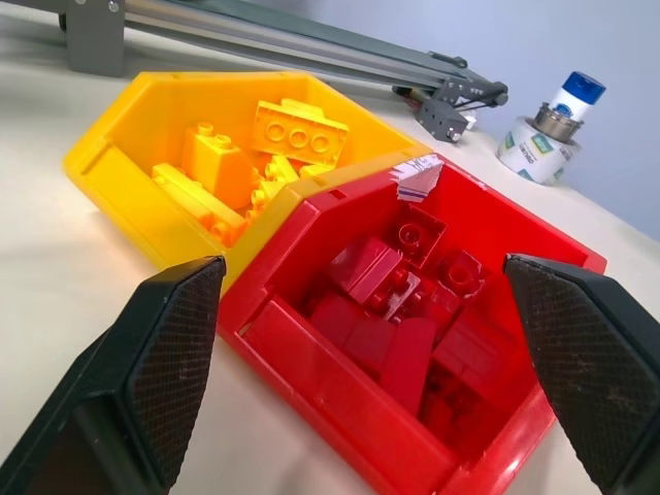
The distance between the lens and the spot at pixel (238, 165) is 9.2 in.
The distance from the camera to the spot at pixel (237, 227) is 8.2 in.
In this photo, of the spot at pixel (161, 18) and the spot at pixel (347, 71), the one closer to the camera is the spot at pixel (161, 18).
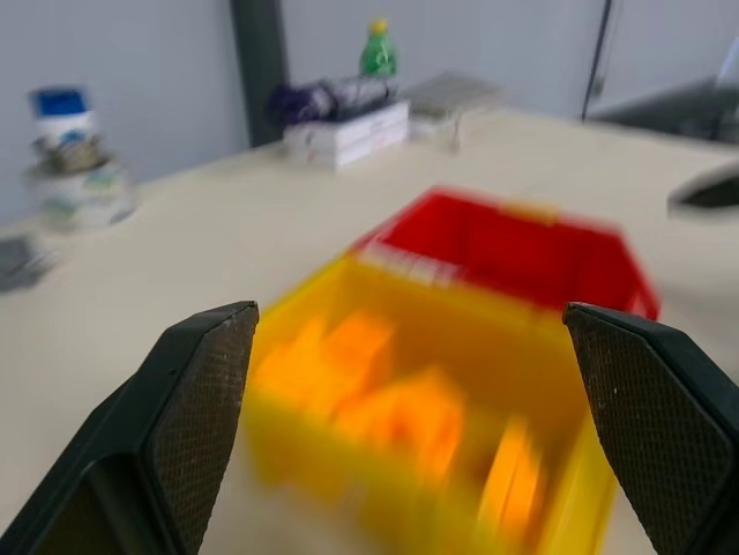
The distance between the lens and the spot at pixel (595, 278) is 12.1 in.
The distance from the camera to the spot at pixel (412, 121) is 27.7 in.
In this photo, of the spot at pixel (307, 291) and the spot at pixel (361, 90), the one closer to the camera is the spot at pixel (307, 291).
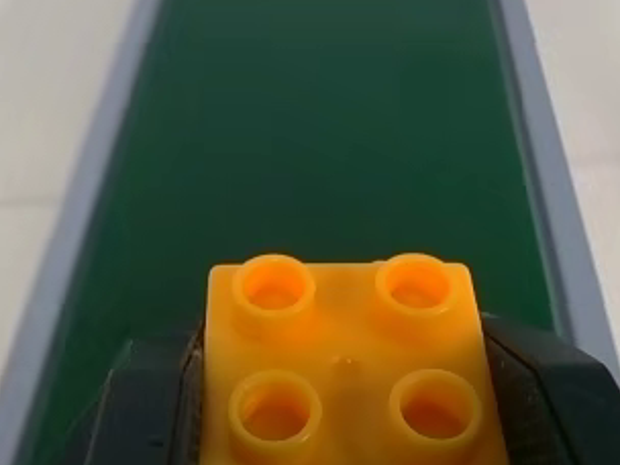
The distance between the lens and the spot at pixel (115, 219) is 5.2 in.
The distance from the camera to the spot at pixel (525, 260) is 5.0 in.
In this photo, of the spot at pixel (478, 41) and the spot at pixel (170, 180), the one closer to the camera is the spot at pixel (170, 180).
